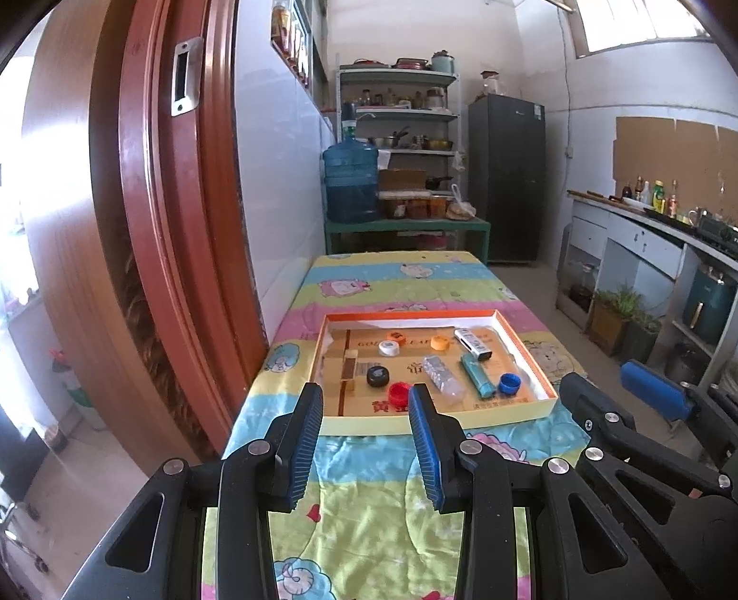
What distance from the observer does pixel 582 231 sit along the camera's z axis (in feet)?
4.349

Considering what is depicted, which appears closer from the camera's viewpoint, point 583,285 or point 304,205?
point 304,205

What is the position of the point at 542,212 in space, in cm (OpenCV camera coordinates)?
(157.0, -80.8, 224.8)

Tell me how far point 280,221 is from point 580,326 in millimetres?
1682

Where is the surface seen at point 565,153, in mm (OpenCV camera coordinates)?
(1671, -1282, 1871)

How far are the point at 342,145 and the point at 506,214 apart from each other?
1604 millimetres

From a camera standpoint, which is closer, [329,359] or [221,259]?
[221,259]

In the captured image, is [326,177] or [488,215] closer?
[326,177]

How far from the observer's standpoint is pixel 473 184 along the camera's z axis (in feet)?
7.563

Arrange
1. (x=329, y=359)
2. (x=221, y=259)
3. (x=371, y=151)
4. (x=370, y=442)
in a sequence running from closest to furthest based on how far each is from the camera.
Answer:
(x=370, y=442), (x=221, y=259), (x=329, y=359), (x=371, y=151)

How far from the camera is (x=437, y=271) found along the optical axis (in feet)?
2.513

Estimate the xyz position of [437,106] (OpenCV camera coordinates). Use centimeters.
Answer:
(61.8, -176.4, 220.0)

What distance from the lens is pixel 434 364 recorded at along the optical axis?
0.377 m

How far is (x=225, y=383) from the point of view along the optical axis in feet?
1.301

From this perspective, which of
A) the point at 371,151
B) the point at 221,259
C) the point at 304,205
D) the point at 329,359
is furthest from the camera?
the point at 371,151

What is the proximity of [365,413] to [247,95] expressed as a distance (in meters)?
0.493

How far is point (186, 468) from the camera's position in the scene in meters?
0.061

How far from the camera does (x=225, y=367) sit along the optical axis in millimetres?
386

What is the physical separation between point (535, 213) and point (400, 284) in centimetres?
218.5

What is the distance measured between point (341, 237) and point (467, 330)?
1785mm

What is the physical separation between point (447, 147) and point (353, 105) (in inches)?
50.34

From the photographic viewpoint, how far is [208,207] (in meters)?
0.297

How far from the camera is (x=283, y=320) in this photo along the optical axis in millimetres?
546
